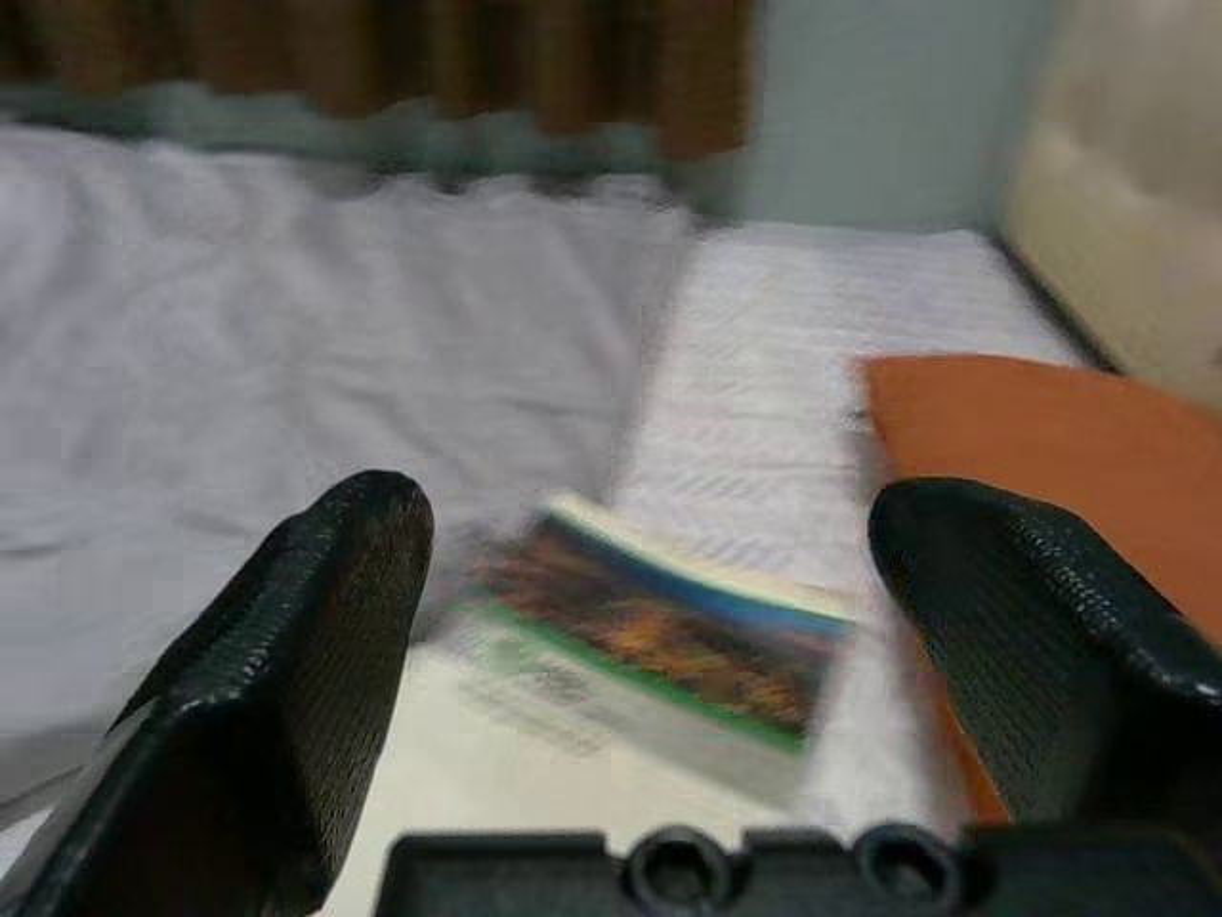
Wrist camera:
What is the true length of the book at (x=697, y=660), not its size in pixels? (Unit: centimeters) A rough figure will do. Just the number.
20

Checking: how far is the pillow from my camera right now? (Unit: centimeters) A rough figure will do. Just the number.
43

Report the depth value at the book at (x=697, y=660). (Unit: centimeters) A rough figure will do. Just the number.
42

